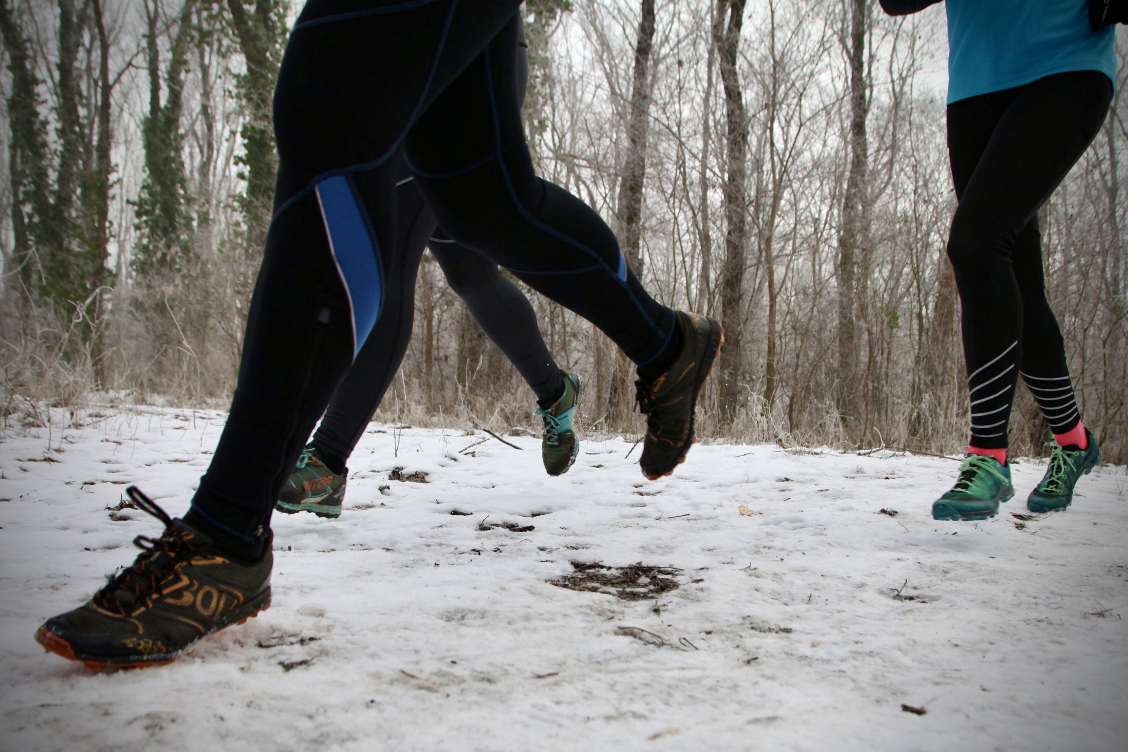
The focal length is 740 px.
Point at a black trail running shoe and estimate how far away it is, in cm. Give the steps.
Pixel: (161, 601)
Opposite edges: (46, 648), (270, 551)
Size in the image = sqrt((270 - 46)**2 + (648 - 551)**2) = 244 px
Actual size ~ 26.7 cm
Distance = focal length * actual size / size in the image = 740 * 26.7 / 244 = 81.0 cm
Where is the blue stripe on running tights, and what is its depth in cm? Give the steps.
Pixel: (353, 254)
Opposite edges: (335, 177), (367, 338)
Size in the image = sqrt((367 - 335)**2 + (338 - 177)**2) = 164 px
Actual size ~ 20.5 cm
Distance = focal length * actual size / size in the image = 740 * 20.5 / 164 = 92.5 cm
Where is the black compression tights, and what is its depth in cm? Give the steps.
Pixel: (1008, 240)
Opposite edges: (998, 447), (1025, 85)
Size in the image = sqrt((1025 - 998)**2 + (447 - 85)**2) = 363 px
Actual size ~ 74.6 cm
Distance = focal length * actual size / size in the image = 740 * 74.6 / 363 = 152.1 cm
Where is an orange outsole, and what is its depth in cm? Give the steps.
Pixel: (69, 650)
Opposite edges: (46, 650), (270, 605)
Size in the image = sqrt((270 - 46)**2 + (650 - 605)**2) = 228 px
Actual size ~ 22.4 cm
Distance = focal length * actual size / size in the image = 740 * 22.4 / 228 = 72.7 cm
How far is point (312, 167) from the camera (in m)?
0.912
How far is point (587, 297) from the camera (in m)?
1.316
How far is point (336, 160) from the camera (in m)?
0.916
